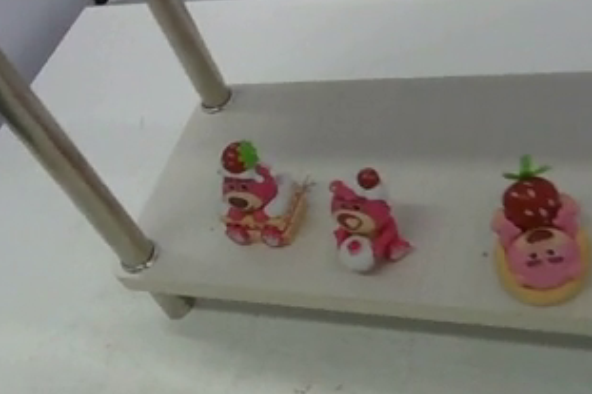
In the real world, the longest dimension of the strawberry-topped pink cake toy seen at (543, 257) is about 7.5 centimetres.
To fit around the strawberry-topped pink cake toy seen at (543, 257), the fingers should spread 4.6 centimetres.
As the crow flies, the strawberry-topped pink bear toy seen at (259, 200) to the red strawberry seen at (532, 200) is 17.3 centimetres.
